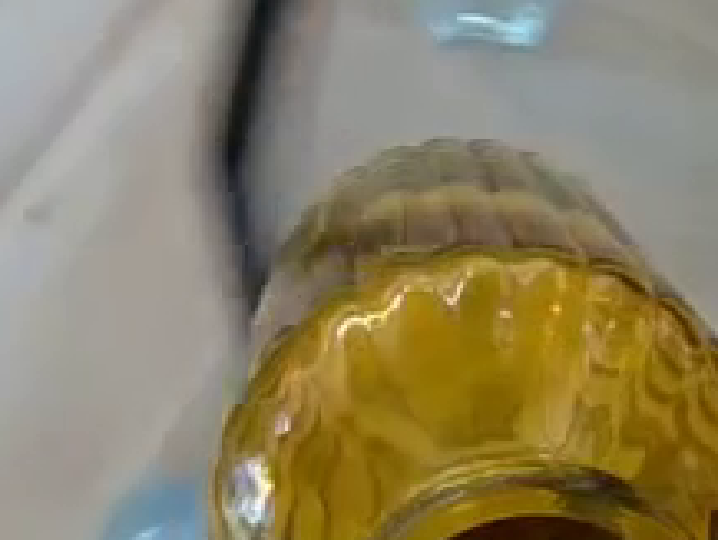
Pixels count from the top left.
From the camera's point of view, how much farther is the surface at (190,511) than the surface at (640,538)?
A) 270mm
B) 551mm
A

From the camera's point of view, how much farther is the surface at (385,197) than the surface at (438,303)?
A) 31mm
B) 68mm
A

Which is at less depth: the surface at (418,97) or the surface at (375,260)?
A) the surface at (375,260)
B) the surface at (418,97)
A

